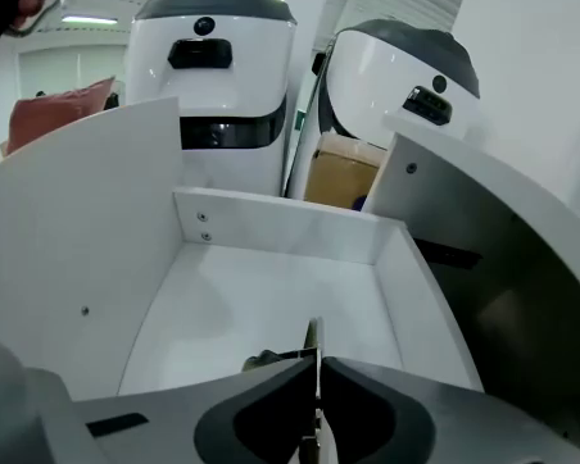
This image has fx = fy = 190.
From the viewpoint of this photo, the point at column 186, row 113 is 511 millimeters away.
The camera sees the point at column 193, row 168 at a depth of 614 millimeters.
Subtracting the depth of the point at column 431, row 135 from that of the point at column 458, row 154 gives -26 millimeters.
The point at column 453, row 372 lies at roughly 94 millimeters from the camera.
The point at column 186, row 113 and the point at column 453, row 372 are 755 millimeters apart.
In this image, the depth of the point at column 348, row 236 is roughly 257 millimeters.
